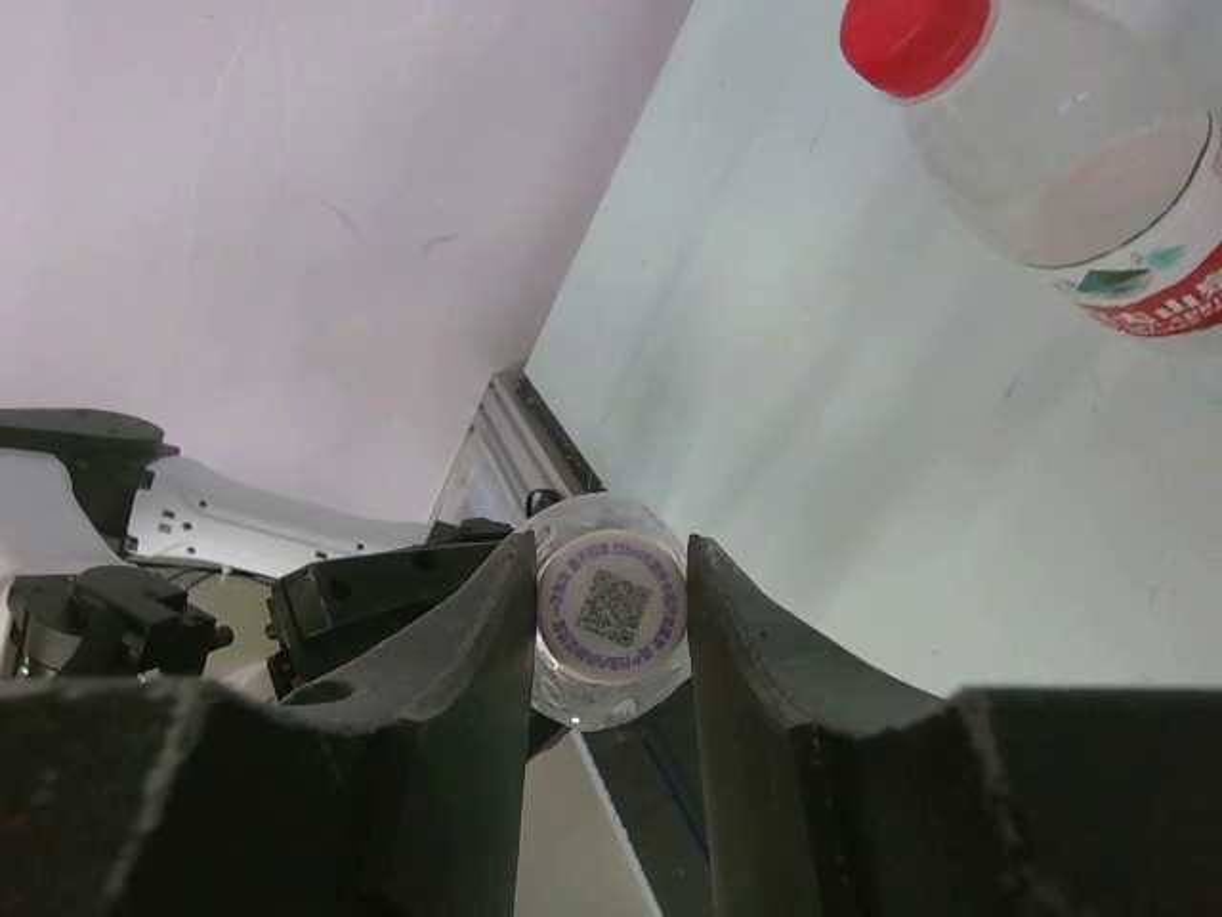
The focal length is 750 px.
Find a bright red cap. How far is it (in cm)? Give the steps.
Pixel: (905, 46)
Endpoints: (842, 49), (974, 49)
Size in pixels = 974 - 842 = 132 px
Actual size ≈ 3.0 cm
Distance from the camera = focal length × actual size / size in pixels = 750 × 3.0 / 132 = 17.0 cm
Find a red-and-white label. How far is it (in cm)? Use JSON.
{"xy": [1156, 287], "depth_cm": 24.2}
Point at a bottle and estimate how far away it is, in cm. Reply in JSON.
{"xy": [1058, 134], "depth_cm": 19.3}
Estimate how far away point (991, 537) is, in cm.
36.4
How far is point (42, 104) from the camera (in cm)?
56.8
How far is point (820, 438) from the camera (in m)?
0.464
